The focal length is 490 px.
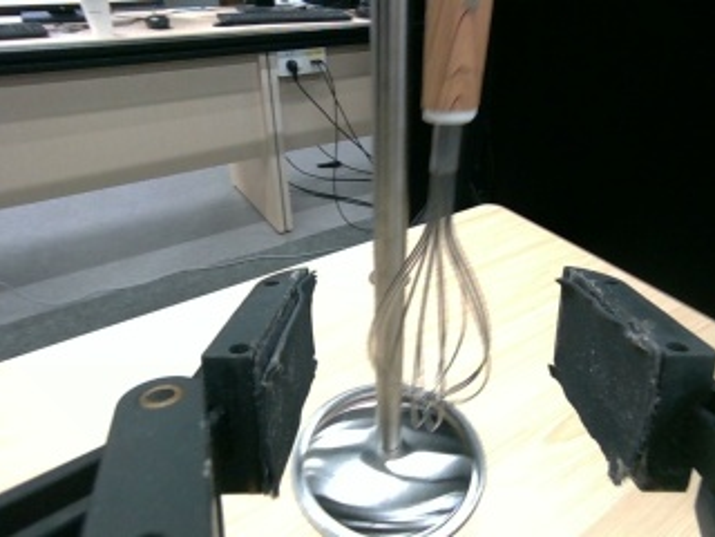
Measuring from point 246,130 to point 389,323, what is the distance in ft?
4.812

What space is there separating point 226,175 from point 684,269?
6.438 ft

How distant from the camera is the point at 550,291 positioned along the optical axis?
1.788 feet

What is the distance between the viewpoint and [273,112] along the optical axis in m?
1.617

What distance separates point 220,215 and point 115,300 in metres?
0.595

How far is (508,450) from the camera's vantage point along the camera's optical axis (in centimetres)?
37.5

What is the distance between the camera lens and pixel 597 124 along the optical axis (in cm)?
98.2

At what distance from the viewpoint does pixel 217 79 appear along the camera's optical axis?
1.507m

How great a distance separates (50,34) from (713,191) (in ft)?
4.931

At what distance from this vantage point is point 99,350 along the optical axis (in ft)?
1.599

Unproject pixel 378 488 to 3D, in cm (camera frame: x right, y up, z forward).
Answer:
(1.6, -15.6, 34.2)

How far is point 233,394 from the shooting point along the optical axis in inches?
2.85

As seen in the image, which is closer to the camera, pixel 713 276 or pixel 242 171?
pixel 713 276

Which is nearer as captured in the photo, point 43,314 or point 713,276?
point 713,276

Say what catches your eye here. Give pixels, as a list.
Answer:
- whisk (439, 303)

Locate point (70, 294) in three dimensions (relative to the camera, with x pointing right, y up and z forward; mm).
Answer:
(-890, -80, 1584)

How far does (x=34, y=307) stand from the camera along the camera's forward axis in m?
1.528

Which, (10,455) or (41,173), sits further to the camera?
(41,173)
